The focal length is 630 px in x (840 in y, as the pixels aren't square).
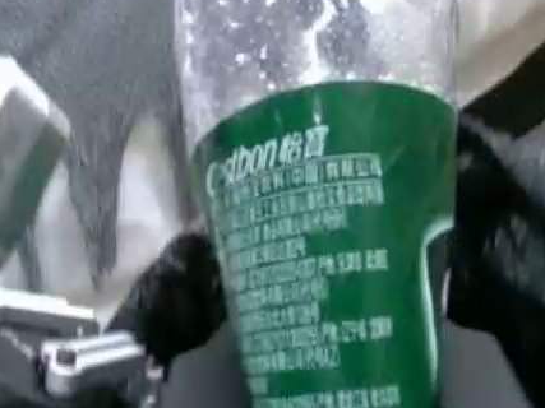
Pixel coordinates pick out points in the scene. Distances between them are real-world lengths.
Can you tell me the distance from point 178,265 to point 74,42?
0.308 m

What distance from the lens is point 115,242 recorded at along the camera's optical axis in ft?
1.745

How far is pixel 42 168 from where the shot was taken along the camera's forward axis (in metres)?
0.207

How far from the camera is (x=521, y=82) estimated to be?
80.6 centimetres

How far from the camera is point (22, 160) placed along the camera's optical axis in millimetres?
202

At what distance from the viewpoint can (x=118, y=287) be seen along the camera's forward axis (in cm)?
53.7

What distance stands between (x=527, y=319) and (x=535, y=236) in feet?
0.068

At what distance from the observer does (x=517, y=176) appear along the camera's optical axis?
20.6 cm

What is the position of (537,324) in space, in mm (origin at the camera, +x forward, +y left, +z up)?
(201, -86, -30)

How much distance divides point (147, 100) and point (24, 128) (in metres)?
0.343

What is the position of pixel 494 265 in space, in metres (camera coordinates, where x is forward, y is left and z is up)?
(0.209, -0.074, -0.016)

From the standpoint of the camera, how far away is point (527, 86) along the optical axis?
81.6 centimetres

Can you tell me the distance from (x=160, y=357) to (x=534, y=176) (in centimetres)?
15.0

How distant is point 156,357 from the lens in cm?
25.4

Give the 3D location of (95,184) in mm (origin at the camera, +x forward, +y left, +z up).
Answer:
(518, 144, 11)

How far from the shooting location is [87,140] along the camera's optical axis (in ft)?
1.689
